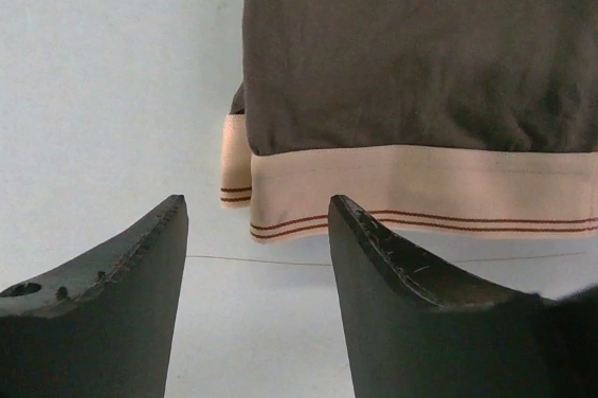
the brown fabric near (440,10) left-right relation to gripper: Right.
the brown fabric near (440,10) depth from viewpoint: 0.17 m.
